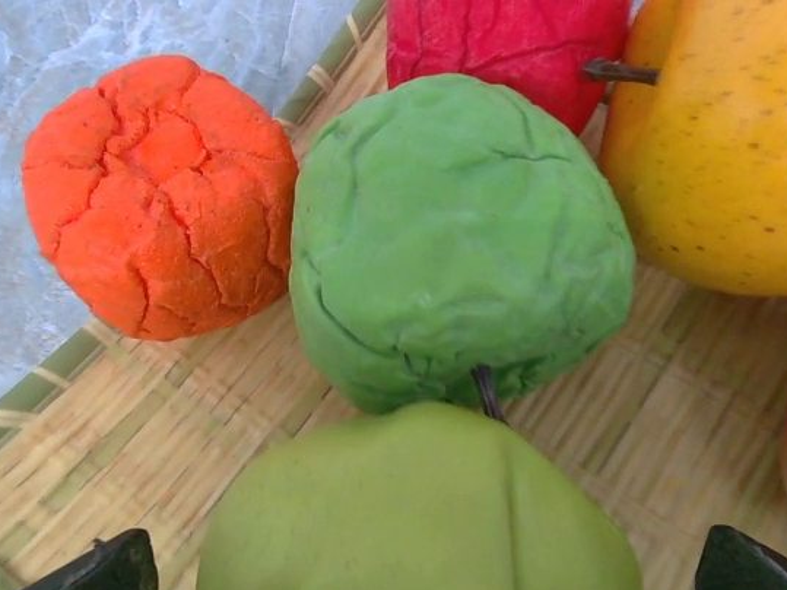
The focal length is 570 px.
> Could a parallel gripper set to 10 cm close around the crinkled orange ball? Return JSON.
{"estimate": true}
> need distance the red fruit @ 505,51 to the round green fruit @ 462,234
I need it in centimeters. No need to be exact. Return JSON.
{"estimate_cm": 5}
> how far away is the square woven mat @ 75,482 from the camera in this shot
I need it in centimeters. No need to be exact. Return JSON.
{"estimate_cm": 14}
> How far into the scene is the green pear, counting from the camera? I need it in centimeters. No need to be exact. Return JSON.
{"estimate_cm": 7}
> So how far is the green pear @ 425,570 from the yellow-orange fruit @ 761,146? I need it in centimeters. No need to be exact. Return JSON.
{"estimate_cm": 9}
